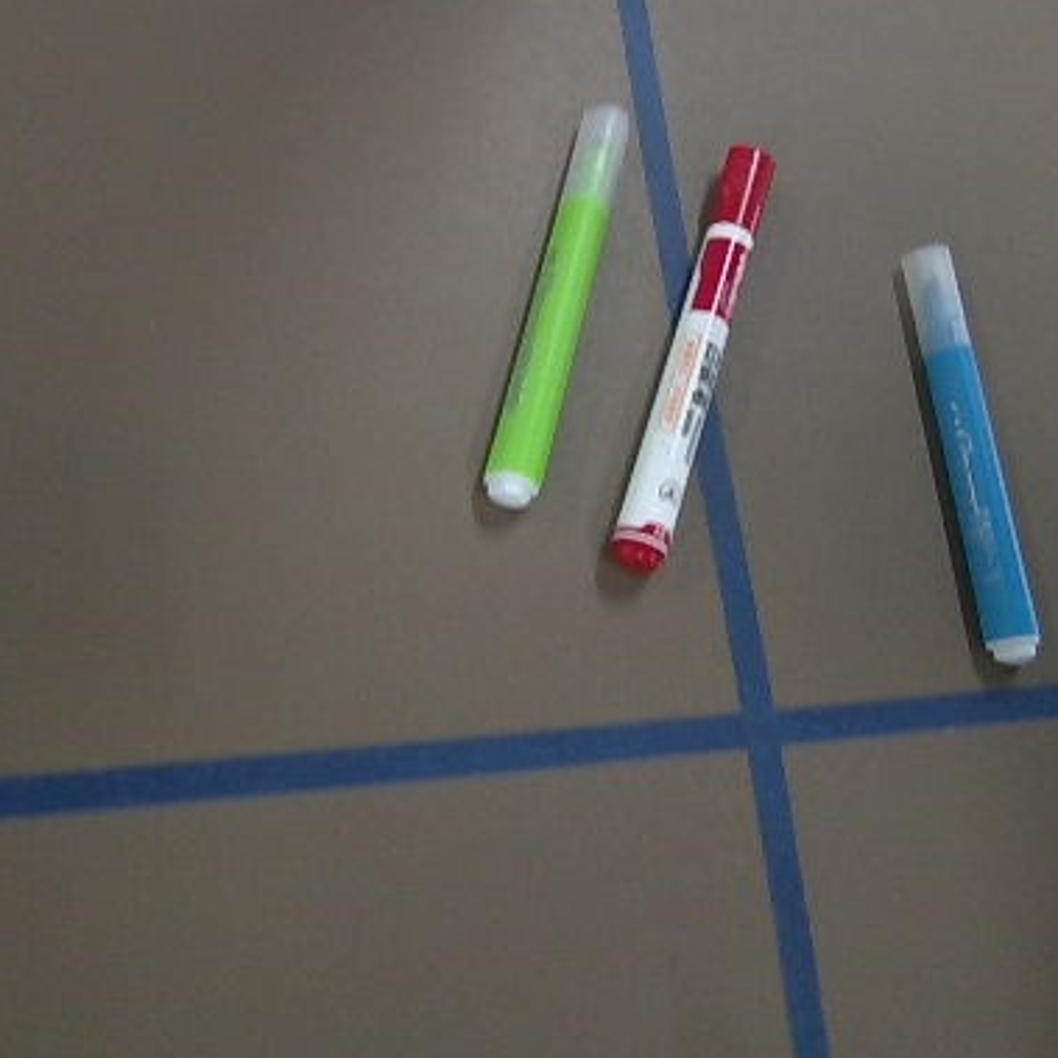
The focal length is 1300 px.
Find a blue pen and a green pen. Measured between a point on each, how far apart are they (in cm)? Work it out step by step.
Blue pen: at (958, 403), depth ≈ 39.6 cm
Green pen: at (582, 221), depth ≈ 38.3 cm
Offset across the image ≈ 12.7 cm
Depth offset = 39.6 − 38.3 = 1.3 cm
Straight-line distance = √(offset across the image² + depth offset²) = √(12.7² + 1.3²) = 12.8 cm
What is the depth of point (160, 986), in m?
0.299
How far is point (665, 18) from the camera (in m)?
0.434
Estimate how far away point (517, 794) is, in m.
0.334
